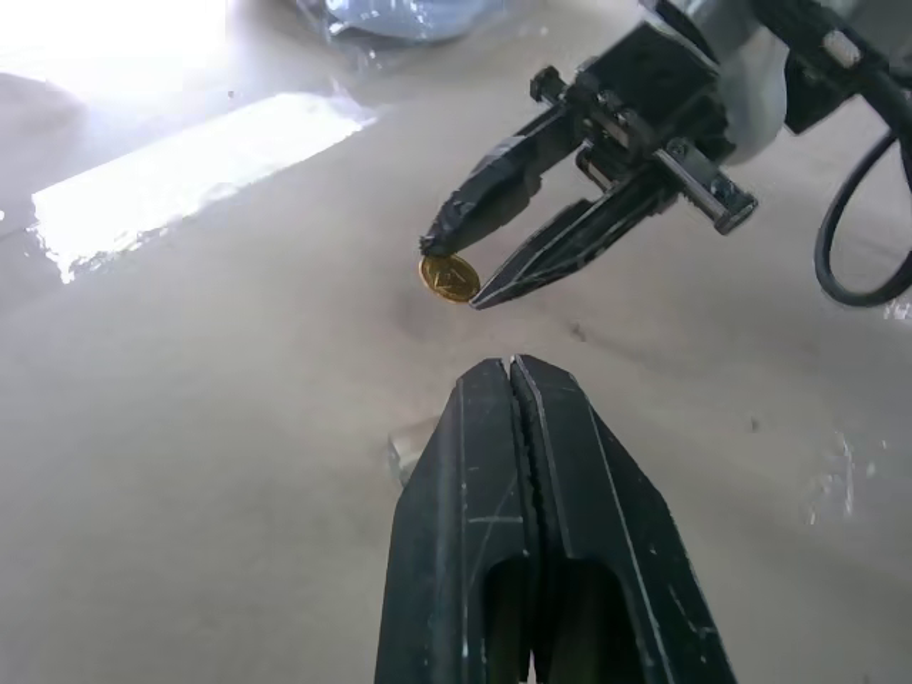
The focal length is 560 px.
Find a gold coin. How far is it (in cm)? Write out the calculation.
Pixel: (451, 278)
Opposite edges: (424, 256), (473, 296)
Size in pixels = √((473 − 424)² + (296 − 256)²) = 63 px
Real size ≈ 2.2 cm
Distance from the camera = focal length × real size / size in pixels = 560 × 2.2 / 63 = 19.6 cm
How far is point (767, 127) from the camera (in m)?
0.195
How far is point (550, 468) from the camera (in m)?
0.065
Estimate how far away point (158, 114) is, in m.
0.279
